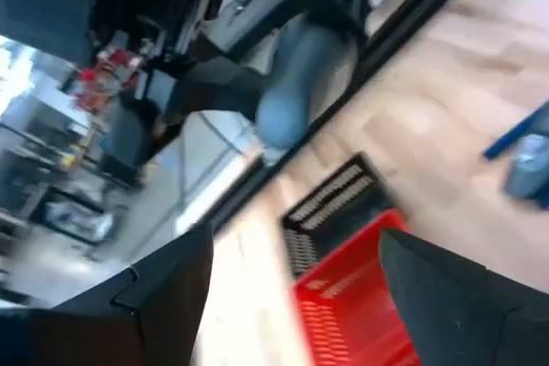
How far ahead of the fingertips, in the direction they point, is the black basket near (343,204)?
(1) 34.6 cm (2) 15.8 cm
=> 1
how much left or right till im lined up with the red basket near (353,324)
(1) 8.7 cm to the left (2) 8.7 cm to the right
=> 2
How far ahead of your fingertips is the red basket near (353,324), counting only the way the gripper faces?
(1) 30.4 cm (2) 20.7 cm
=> 2
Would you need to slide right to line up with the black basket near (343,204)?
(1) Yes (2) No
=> 1
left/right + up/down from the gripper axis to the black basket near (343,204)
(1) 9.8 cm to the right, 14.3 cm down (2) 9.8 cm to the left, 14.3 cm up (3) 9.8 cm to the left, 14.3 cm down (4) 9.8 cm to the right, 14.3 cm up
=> 1
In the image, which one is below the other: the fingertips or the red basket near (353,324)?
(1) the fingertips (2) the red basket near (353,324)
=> 2
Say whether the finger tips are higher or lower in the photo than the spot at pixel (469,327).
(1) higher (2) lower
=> 1
